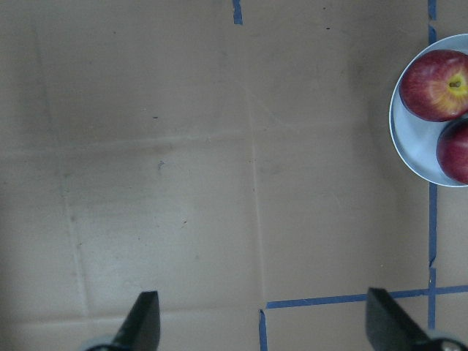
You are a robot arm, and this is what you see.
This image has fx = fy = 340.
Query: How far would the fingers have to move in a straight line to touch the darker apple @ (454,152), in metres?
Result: 0.347 m
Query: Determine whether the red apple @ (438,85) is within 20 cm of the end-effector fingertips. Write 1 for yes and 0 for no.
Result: 0
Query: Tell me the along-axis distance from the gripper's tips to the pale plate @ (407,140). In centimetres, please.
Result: 28.1 cm
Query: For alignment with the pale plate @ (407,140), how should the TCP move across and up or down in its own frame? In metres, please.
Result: 0.206 m to the right, 0.072 m up
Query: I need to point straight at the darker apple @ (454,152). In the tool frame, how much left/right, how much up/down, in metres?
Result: 0.241 m to the right, 0.058 m up
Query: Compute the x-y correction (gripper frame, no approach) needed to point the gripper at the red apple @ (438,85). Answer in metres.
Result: 0.201 m to the right, 0.130 m up
